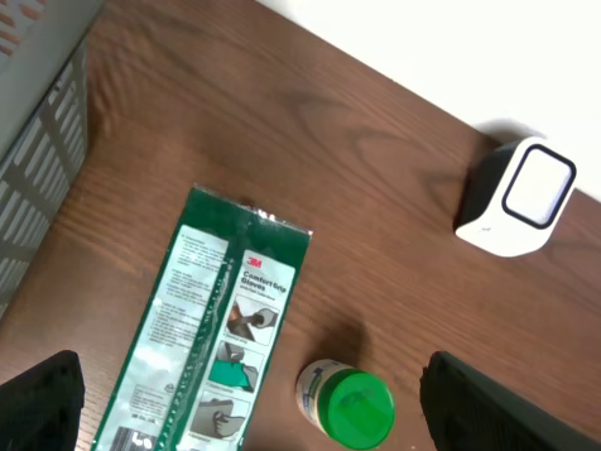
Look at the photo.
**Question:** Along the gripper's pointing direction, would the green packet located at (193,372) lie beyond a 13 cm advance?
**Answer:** Yep.

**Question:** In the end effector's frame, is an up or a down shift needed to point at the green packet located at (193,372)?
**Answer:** down

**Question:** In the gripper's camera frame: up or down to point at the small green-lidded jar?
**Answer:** down

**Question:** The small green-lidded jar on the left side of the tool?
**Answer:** Nope.

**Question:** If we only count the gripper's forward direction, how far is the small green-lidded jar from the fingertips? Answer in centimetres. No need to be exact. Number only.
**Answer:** 18

